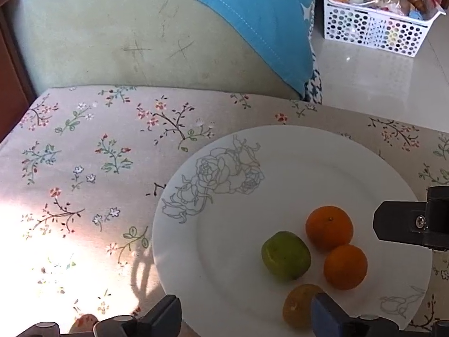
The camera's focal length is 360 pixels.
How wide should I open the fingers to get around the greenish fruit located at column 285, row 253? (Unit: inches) 1.1 in
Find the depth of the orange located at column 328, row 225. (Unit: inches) 9.3 in
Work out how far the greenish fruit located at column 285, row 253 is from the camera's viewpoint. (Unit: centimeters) 22.7 cm
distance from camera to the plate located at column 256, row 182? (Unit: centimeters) 28.6 cm
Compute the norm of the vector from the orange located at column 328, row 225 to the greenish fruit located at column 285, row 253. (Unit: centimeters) 3.6 cm
